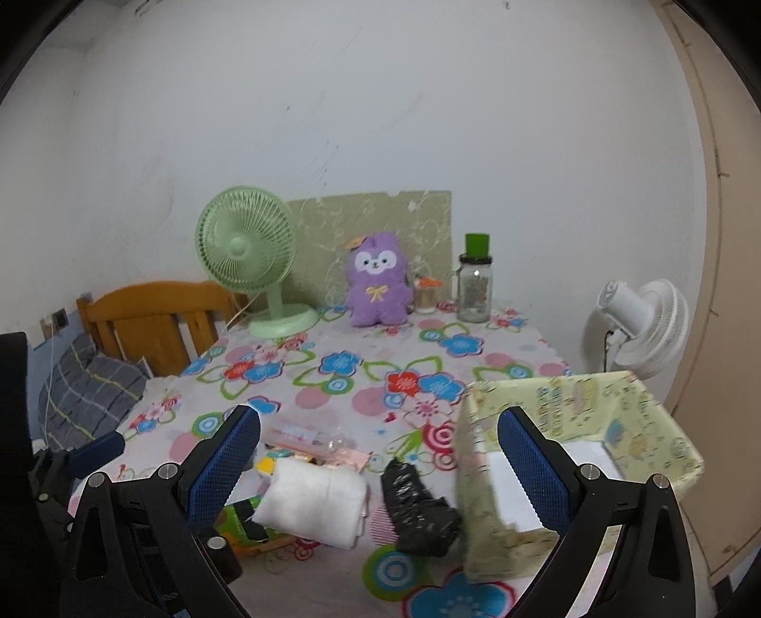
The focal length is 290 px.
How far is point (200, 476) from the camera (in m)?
0.06
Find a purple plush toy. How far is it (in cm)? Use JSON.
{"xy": [379, 294], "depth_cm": 61.4}
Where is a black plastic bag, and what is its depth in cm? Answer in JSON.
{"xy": [426, 524], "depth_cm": 18.2}
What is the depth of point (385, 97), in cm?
55.4
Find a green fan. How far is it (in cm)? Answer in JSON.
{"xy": [244, 232], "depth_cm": 48.1}
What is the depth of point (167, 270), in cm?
75.5
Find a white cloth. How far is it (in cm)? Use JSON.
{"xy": [318, 503], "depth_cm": 20.9}
